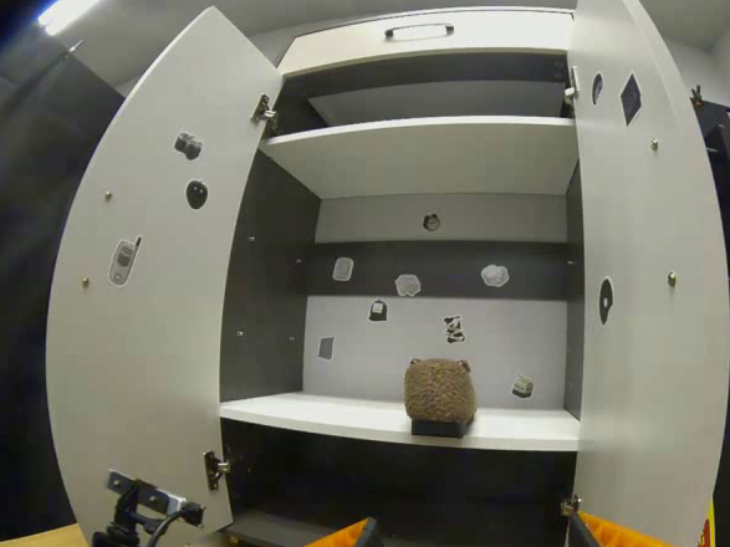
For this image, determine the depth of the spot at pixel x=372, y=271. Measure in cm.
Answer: 81.5 centimeters.
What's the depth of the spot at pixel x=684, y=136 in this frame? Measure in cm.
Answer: 14.2 centimeters.
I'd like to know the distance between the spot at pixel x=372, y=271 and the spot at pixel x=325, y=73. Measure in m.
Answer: 0.451 meters.
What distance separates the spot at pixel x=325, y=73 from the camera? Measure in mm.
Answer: 612 millimeters.
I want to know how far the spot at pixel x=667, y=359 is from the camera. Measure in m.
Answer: 0.158 meters.
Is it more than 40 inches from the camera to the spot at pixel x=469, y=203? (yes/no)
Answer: No.
